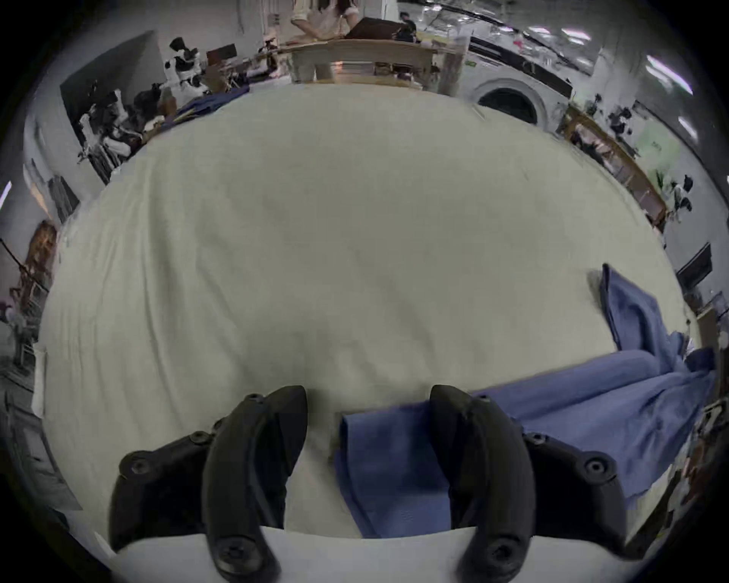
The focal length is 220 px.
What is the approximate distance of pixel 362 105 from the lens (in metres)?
0.293
